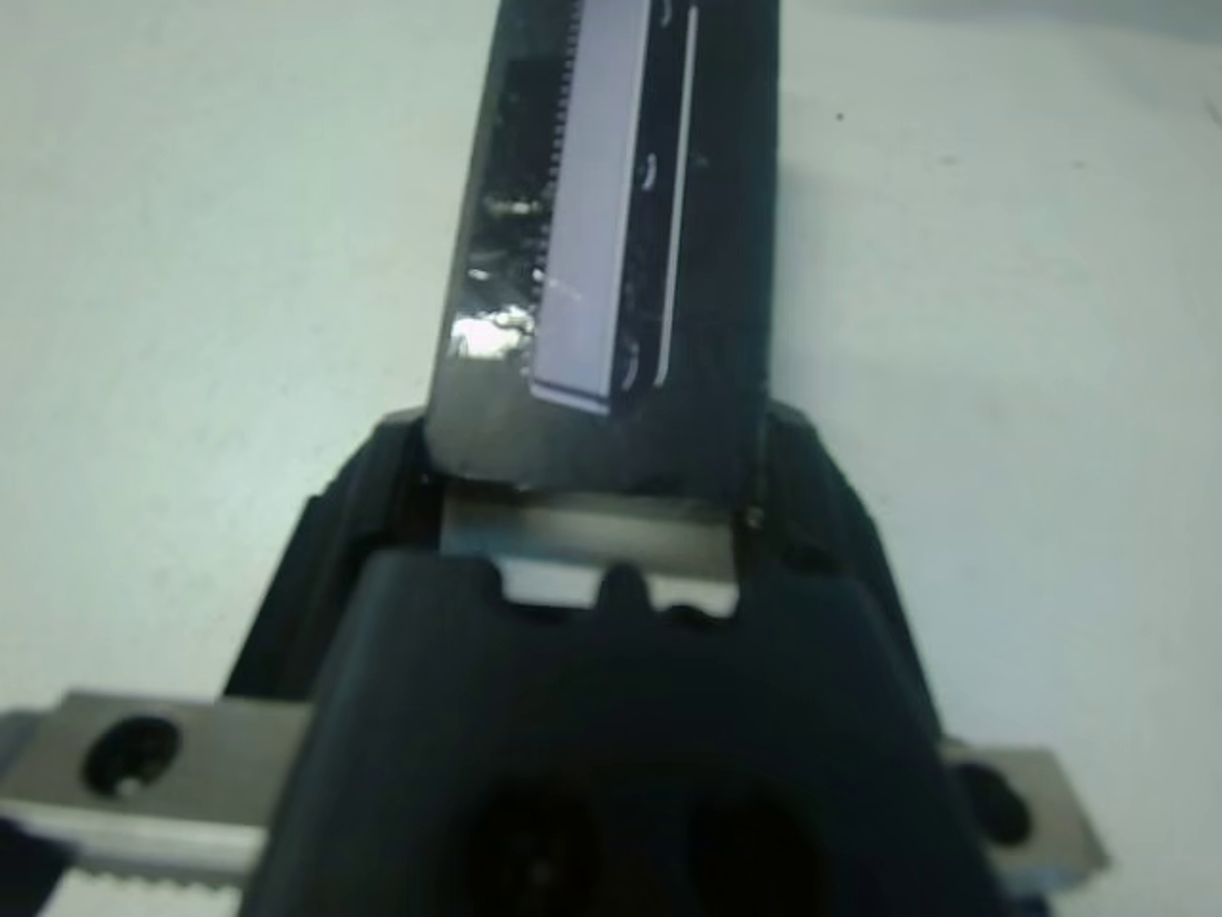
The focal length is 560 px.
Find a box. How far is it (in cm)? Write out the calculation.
Location: (604, 344)
Endpoints: (461, 227), (771, 256)
Size in the image = √((771 − 461)² + (256 − 227)²) = 311 px
Actual size ≈ 5.5 cm
Distance = focal length × actual size ÷ size in the image = 560 × 5.5 ÷ 311 = 9.9 cm
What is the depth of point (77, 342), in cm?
11.8
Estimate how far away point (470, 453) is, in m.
0.091
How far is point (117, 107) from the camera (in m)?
0.149
